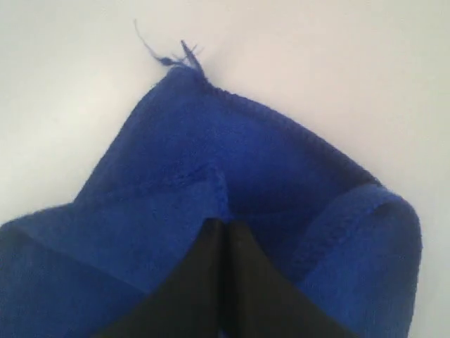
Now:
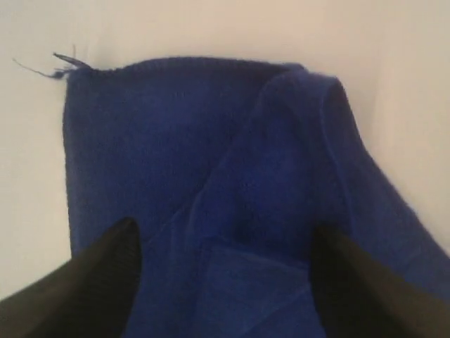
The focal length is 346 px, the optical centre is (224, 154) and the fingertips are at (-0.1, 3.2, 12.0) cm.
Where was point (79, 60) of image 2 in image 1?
[198, 61]
